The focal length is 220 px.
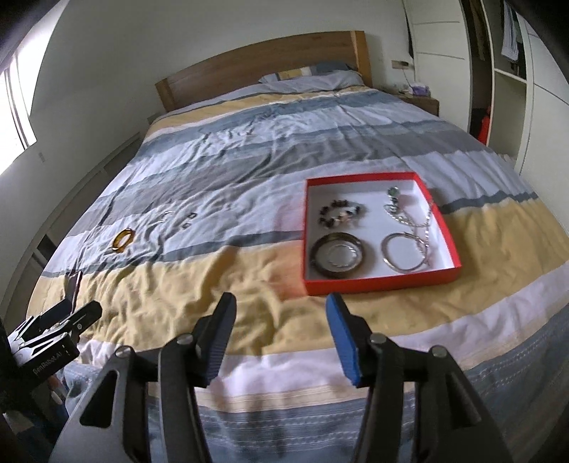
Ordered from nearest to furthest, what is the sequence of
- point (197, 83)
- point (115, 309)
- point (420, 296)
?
point (420, 296)
point (115, 309)
point (197, 83)

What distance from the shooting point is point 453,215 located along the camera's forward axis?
0.277m

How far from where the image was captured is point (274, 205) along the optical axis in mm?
401

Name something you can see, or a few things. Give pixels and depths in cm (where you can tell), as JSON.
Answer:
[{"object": "watch", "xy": [393, 192], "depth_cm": 32.8}, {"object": "dark bangle", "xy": [336, 255]}, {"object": "red box", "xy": [376, 283], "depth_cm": 22.7}, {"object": "nightstand", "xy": [421, 102], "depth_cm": 119.2}, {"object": "silver bangle", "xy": [403, 254]}, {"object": "beaded bracelet", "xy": [339, 212]}]

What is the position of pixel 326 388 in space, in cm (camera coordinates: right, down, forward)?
(4.3, 14.1, 16.9)

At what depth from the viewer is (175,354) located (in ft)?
0.212

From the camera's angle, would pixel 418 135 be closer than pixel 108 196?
Yes

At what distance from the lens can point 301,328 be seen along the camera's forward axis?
0.772 ft

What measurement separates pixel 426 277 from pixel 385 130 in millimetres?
521

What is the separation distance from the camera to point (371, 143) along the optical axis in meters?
0.496

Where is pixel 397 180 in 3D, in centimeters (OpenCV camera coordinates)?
(20.6, -10.6, 33.9)

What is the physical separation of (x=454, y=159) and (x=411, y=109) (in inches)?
19.75

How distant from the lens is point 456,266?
0.206 meters

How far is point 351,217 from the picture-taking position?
1.098ft

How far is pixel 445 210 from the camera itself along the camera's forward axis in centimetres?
29.1

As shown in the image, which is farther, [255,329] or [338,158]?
[338,158]

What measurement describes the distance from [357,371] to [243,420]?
181 millimetres

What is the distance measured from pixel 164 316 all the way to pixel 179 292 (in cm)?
4.6
